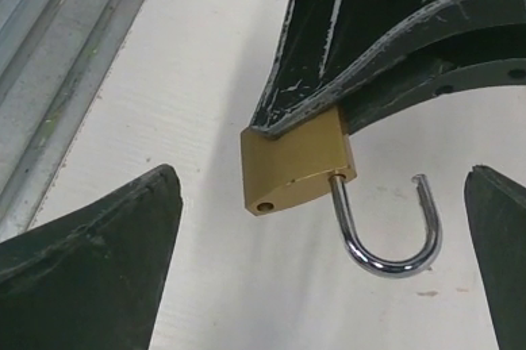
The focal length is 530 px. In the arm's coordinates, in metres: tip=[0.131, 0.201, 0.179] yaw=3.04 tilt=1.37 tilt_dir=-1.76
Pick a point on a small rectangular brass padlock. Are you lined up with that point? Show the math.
Small rectangular brass padlock: at (290, 168)
Going straight down, the gripper lands at: (204, 277)
Offset right in the picture ≈ 0.009 m
Offset up in the picture ≈ 0.024 m
Picture right, in the arm's axes = (cos(yaw), sin(yaw)) = (cos(3.04), sin(3.04)) = (-0.995, 0.101)
Picture up, in the arm's axes = (-sin(yaw), cos(yaw)) = (-0.101, -0.995)
Move = offset right × picture right + offset up × picture up = 0.009 × (-0.995, 0.101) + 0.024 × (-0.101, -0.995) = (-0.011, -0.023) m
Target = tip + move = (0.131, 0.201) + (-0.011, -0.023) = (0.120, 0.178) m
Distance to move = √((-0.011)² + (-0.023)²) = 0.025 m
Lined up (within 0.02 m)? 0.025 ≥ 0.02, so no
